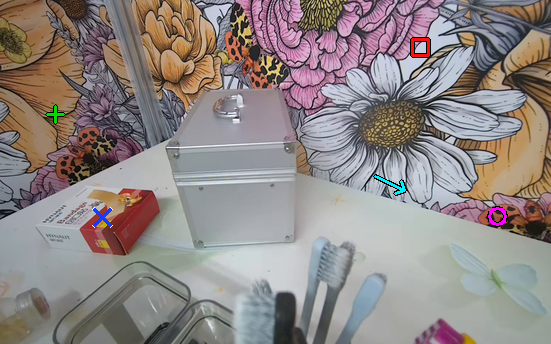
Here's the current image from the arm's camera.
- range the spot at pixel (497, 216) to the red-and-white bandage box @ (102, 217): 65 cm
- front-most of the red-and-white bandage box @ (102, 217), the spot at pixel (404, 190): the red-and-white bandage box @ (102, 217)
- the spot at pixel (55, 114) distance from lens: 55 cm
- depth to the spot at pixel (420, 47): 37 cm
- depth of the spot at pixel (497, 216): 41 cm
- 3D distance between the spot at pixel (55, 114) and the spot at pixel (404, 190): 74 cm
